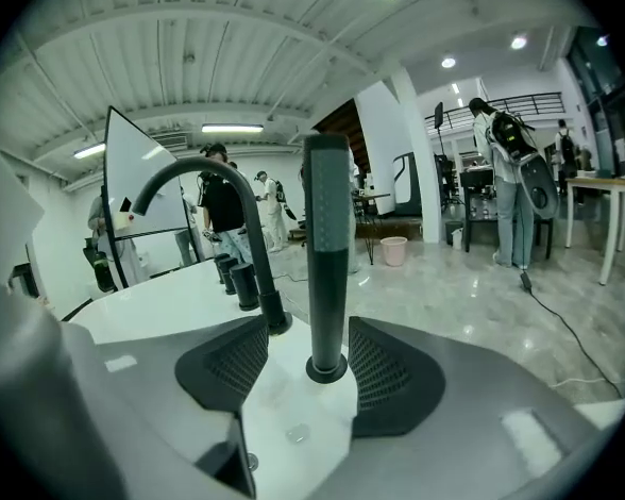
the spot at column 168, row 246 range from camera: 2.72 meters
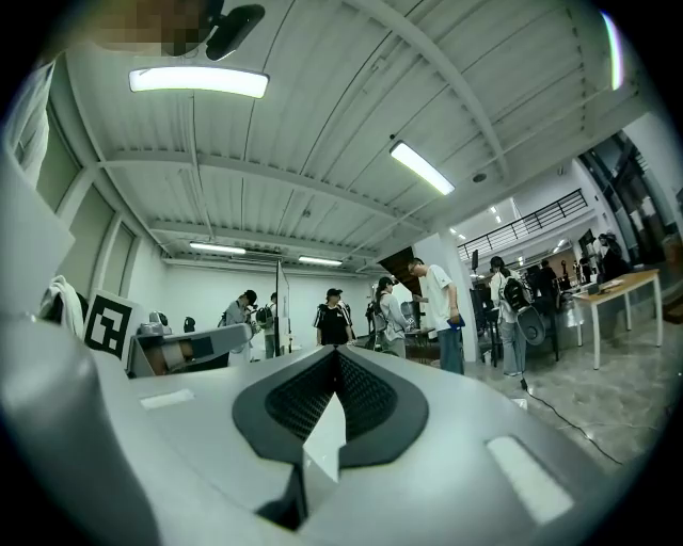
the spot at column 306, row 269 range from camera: 4.70 meters
